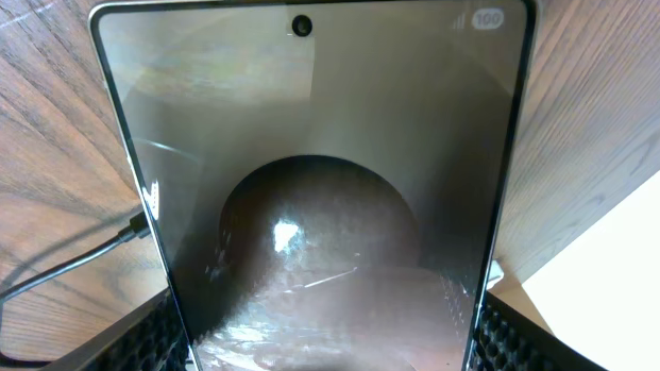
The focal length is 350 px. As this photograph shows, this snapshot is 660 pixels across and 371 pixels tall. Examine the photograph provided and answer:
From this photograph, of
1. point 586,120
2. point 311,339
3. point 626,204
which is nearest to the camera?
point 311,339

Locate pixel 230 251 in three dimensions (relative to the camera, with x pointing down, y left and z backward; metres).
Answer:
(0.016, 0.024, -0.083)

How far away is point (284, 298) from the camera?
8.6 centimetres

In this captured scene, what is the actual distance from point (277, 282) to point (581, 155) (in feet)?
1.117

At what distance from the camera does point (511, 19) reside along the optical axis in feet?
0.205

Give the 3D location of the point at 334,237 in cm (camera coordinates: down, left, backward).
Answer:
(1.2, -0.1, -8.1)

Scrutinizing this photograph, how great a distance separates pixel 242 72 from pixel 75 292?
228 mm

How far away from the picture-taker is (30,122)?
0.396 ft

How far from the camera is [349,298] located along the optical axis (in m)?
0.086

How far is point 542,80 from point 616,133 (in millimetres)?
166

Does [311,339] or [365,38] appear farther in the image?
[311,339]

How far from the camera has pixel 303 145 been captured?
0.074 meters

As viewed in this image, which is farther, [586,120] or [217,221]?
[586,120]

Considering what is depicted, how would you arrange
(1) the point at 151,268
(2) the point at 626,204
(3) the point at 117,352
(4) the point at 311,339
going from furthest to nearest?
(2) the point at 626,204
(1) the point at 151,268
(4) the point at 311,339
(3) the point at 117,352

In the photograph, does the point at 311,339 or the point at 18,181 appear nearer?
the point at 311,339

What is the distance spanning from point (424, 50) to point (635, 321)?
793 mm

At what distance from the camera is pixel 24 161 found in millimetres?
132

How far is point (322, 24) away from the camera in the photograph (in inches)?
2.56

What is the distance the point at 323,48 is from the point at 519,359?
0.072 m

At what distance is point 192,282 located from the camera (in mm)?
86

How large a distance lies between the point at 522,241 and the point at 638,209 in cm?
17.9

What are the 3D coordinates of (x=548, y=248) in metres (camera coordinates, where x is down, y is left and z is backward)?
(0.120, -0.417, -0.645)

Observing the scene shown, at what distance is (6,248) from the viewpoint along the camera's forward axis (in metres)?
0.167
